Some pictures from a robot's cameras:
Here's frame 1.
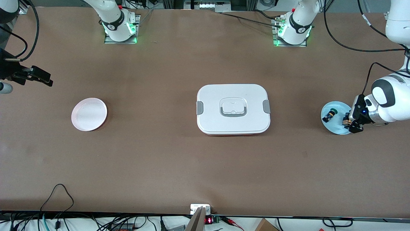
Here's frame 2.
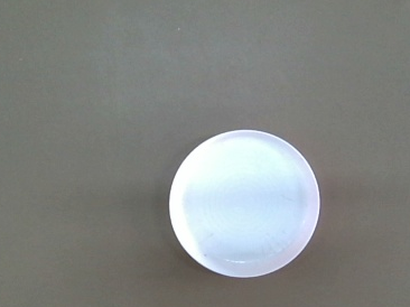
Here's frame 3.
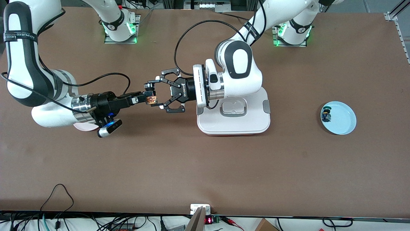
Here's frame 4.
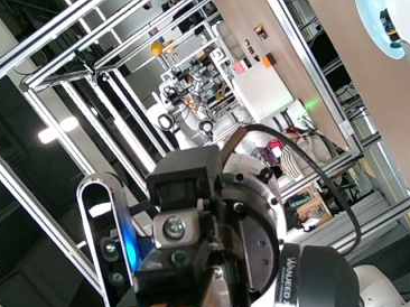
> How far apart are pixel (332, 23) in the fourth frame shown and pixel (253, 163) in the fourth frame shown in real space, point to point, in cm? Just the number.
106.8
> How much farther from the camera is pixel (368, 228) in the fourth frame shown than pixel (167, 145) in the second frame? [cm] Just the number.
103.5
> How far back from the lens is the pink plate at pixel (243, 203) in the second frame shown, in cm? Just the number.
54.4
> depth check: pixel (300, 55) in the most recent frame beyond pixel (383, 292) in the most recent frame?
yes
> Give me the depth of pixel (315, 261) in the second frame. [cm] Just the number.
55.1
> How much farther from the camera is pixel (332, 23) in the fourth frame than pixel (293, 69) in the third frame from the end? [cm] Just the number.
78.4
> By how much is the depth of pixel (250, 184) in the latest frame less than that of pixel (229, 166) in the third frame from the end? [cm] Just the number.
20.3
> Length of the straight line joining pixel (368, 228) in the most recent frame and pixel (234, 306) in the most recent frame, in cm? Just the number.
149.9
